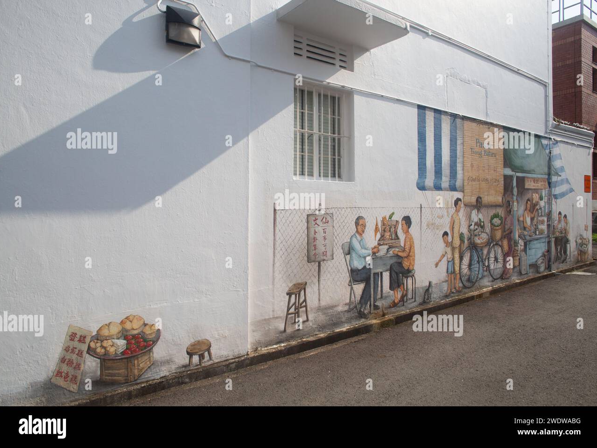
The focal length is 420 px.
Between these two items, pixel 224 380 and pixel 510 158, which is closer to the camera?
pixel 224 380

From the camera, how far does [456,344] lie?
602 cm

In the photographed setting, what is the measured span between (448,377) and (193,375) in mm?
2947

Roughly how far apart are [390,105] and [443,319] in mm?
3790

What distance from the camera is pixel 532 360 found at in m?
5.36

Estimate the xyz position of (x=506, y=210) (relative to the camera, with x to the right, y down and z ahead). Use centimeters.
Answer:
(478, -32, 959)

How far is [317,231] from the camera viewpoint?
6.01 m

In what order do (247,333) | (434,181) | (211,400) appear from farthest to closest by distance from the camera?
1. (434,181)
2. (247,333)
3. (211,400)

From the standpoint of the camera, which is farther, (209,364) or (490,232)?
(490,232)

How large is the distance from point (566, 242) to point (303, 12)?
34.0ft

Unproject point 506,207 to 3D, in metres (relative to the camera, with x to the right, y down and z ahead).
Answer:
(4.79, -0.38, 9.59)

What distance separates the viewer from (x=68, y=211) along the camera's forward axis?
408cm

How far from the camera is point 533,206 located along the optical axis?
10.5 meters

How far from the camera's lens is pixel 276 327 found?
5.58 meters

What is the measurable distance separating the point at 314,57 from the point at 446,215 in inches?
157

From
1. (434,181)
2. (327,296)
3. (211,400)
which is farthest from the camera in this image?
(434,181)

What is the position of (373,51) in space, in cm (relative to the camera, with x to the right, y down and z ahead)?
(121, -278, 674)

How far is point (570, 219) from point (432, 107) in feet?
23.2

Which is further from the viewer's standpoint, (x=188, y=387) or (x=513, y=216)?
(x=513, y=216)

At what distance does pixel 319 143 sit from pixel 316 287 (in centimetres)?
212

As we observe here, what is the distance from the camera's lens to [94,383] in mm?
4170

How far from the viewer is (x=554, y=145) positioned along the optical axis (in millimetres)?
11199

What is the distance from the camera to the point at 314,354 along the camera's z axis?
5659 mm
